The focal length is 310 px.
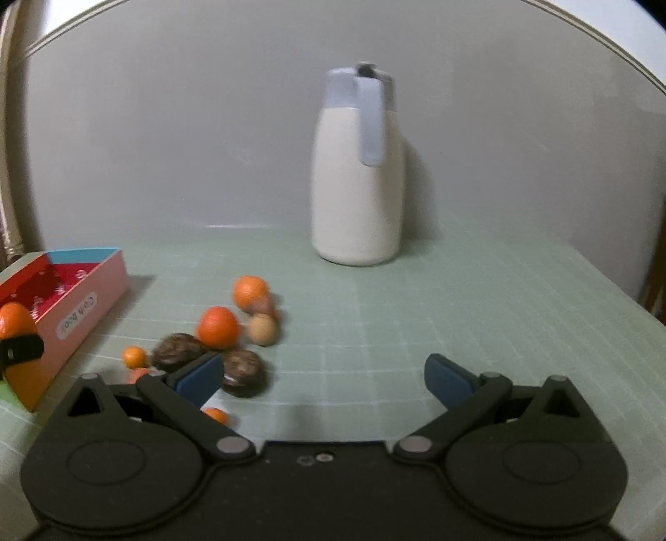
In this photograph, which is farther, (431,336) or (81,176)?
(81,176)

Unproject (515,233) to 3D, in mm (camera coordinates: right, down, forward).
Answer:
(374, -99, 522)

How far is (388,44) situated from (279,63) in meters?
0.181

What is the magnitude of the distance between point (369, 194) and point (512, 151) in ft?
1.069

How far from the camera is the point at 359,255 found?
40.4 centimetres

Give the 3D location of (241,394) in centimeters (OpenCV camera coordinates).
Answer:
(-6.4, 8.3, 21.2)

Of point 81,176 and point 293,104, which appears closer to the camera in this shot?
point 293,104

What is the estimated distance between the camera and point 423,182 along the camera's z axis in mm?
485

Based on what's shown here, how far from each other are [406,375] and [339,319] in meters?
0.097

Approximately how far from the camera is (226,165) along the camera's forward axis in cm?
47.7

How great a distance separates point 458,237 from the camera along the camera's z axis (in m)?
0.521

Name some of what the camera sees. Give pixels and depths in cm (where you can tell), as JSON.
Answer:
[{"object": "green gridded mat", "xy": [458, 316], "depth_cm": 31.2}, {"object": "box", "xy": [79, 308], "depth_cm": 24.2}, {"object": "held tangerine", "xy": [17, 329]}]

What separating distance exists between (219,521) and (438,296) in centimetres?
34.8

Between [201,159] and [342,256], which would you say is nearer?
[342,256]

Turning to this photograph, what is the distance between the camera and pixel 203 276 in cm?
38.5

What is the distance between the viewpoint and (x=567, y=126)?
16.21 inches

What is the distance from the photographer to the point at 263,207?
512 millimetres

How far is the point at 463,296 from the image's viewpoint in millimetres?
350
